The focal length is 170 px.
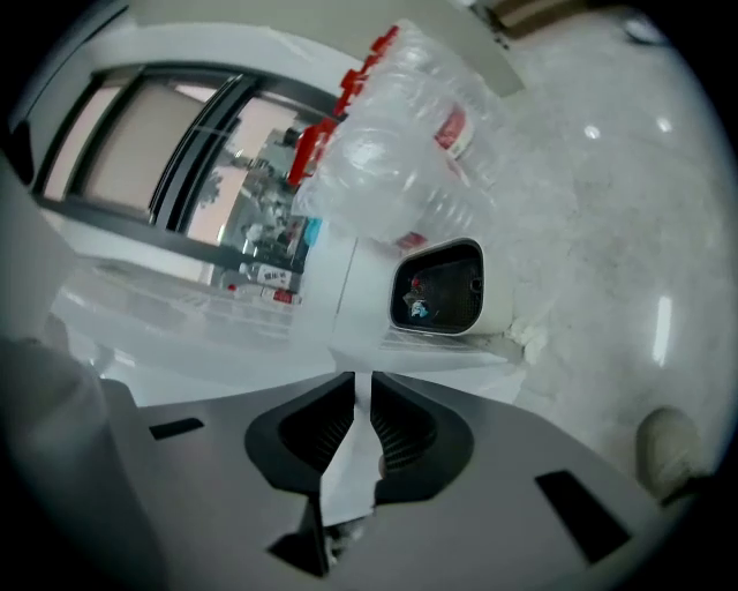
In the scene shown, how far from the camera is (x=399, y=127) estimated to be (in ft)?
0.85

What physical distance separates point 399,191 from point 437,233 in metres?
0.13

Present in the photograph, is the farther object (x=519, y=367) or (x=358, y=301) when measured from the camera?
(x=358, y=301)

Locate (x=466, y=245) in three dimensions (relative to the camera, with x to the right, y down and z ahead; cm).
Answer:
(17.7, -7.8, 28.4)

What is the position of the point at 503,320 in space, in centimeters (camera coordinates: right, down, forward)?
(26.7, 6.3, 29.0)

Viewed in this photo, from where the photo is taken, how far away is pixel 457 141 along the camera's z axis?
1.134 feet

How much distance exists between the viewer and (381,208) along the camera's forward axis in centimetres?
31.0

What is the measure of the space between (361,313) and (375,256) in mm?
173

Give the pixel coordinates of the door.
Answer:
(348,456)

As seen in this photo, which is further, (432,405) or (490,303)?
(490,303)

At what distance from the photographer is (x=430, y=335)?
0.32 meters

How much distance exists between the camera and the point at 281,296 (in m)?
0.49

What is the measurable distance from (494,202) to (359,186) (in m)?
0.41

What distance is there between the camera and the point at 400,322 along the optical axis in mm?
415

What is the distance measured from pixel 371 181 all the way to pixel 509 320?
0.39 meters

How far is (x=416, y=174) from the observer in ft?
0.90

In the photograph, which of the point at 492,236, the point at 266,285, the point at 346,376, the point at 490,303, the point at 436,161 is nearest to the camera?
the point at 346,376

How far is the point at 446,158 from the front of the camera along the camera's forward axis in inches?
11.67
